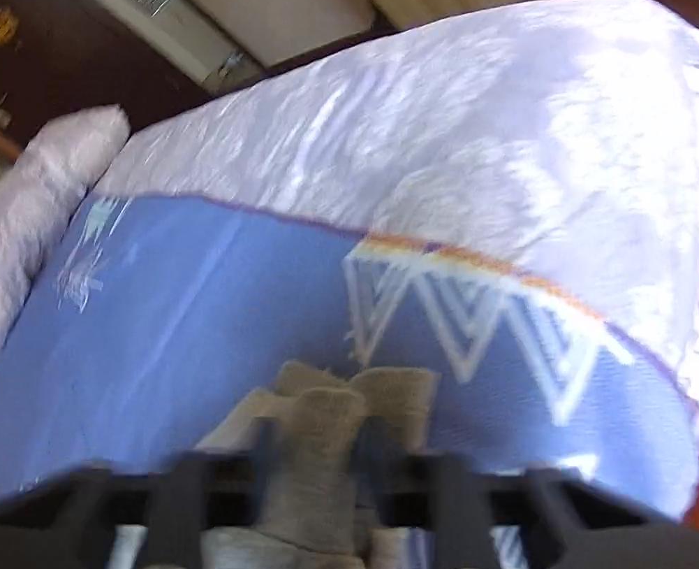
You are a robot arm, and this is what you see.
Input: What is the depth value of the spot at <79, 282>?
A: 61.9 centimetres
B: 87.3 centimetres
Output: A
Input: Give me the range from the camera to the spot at <316, 151>.
A: 35.2 centimetres
B: 74.5 centimetres
Output: A
Input: Who is nearer to the camera, the spot at <22, 282> or the spot at <635, 249>?
A: the spot at <22, 282>
B: the spot at <635, 249>
Output: B
Input: Kindly provide the distance between the spot at <635, 249> and the spot at <316, 151>.
A: 45.6 centimetres
B: 22.7 centimetres
Output: B
Input: Work out how far the spot at <475, 219> is from the spot at <22, 282>.
A: 152.6 centimetres
B: 448.4 centimetres
C: 261.6 centimetres
D: 89.0 centimetres
Output: D
